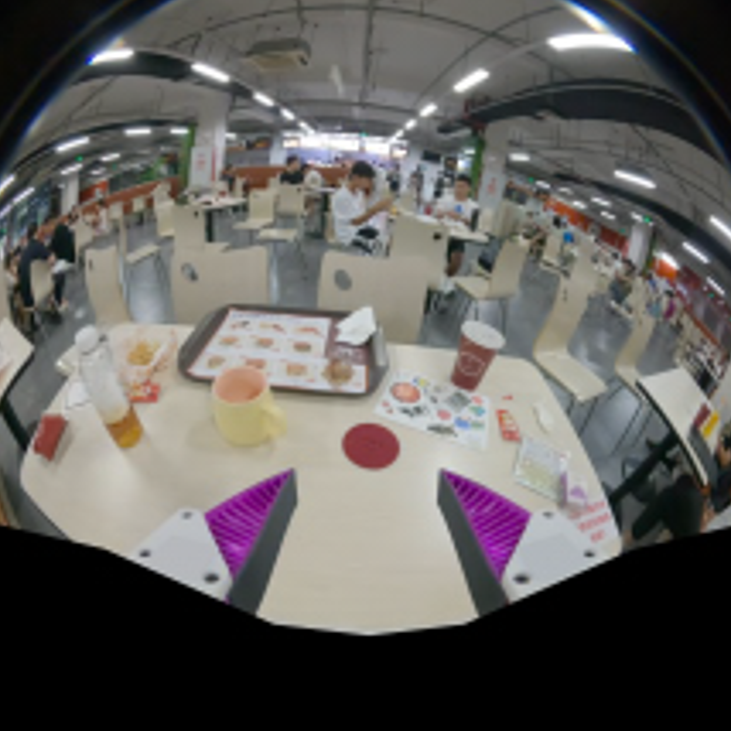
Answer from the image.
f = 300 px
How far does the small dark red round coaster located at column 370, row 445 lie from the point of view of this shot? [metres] 0.455 metres
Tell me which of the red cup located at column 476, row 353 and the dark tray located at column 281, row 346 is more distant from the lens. the dark tray
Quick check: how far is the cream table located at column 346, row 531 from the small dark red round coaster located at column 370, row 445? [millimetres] 148 millimetres
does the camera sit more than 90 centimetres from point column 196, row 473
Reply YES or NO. NO
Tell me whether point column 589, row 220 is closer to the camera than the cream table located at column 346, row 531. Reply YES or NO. NO
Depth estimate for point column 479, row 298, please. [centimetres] 190.2 centimetres
